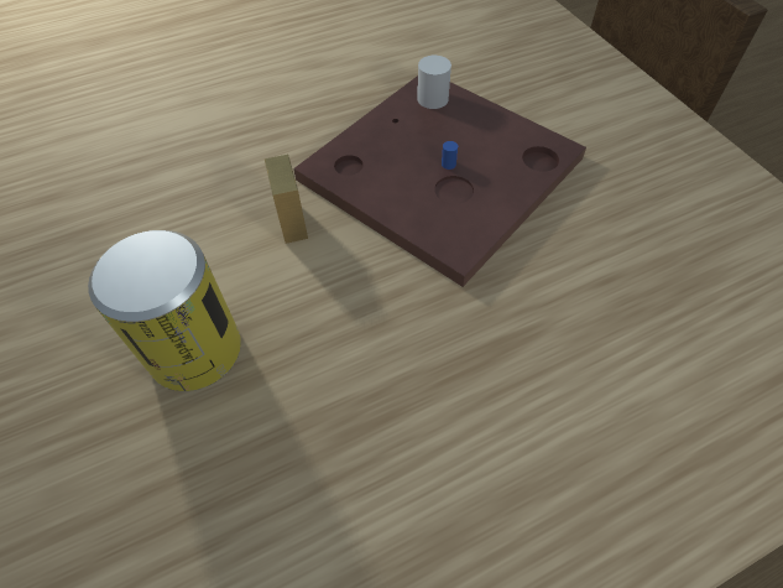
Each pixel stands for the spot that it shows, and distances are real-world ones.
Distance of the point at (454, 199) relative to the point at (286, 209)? 16cm.
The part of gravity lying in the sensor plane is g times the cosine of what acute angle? 55°.
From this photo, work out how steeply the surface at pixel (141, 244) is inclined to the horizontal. 0°.
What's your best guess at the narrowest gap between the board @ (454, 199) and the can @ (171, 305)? 15cm.
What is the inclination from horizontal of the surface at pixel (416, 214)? 0°.
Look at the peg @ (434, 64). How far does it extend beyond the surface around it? 4cm.
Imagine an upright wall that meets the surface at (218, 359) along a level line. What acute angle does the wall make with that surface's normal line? 90°.
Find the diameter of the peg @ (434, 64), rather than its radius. 3cm.
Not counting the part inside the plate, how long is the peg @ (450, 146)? 2cm.
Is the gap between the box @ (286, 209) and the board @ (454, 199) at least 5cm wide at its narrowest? No.
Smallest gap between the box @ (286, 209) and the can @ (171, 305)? 9cm.
